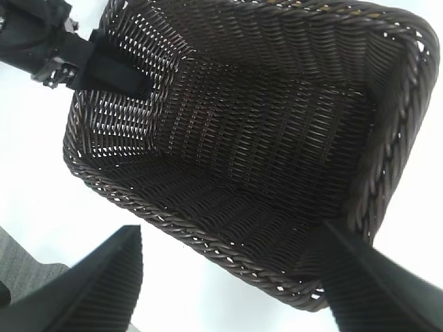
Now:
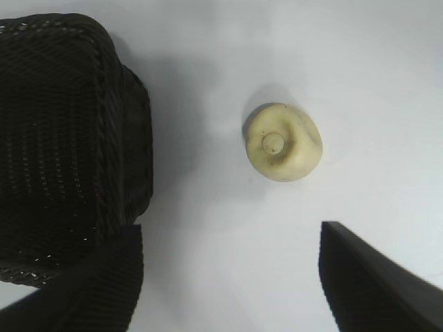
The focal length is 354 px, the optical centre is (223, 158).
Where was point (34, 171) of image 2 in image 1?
[224, 152]
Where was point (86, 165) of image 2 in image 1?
[283, 166]
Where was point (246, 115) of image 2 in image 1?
out of view
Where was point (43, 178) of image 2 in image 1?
[231, 162]
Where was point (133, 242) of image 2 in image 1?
on the gripper
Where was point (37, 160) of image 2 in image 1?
[231, 143]
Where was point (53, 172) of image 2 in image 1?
[244, 160]
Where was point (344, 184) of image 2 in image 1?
out of view
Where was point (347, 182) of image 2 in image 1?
out of view
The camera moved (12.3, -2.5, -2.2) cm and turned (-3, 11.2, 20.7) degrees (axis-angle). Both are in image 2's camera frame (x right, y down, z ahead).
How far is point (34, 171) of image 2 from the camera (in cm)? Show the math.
Same point in image 1: (224, 152)
Lens distortion: small
With the camera's turn undone = (224, 152) rotated by (3, -11.2, -20.7) degrees = (150, 146)
Disparity in x = 150 - 34 = 116 px
Pixels from centre = 150 - 223 = -73 px
Depth = (focal length * move right - pixels from centre * move ahead) / disparity = (354 * 12.3 - (-73) * (-2.2)) / 116 = (4354.2 - 160.6) / 116 = 4193.6 / 116 = 36.2 cm
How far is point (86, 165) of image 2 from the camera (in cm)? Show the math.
Same point in image 1: (283, 166)
Lens distortion: small
With the camera's turn undone = (283, 166) rotated by (3, -11.2, -20.7) degrees = (210, 139)
Disparity in x = 210 - 86 = 124 px
Pixels from centre = 210 - 223 = -13 px
Depth = (focal length * move right - pixels from centre * move ahead) / disparity = (354 * 12.3 - (-13) * (-2.2)) / 124 = (4354.2 - 28.6) / 124 = 4325.6 / 124 = 34.9 cm
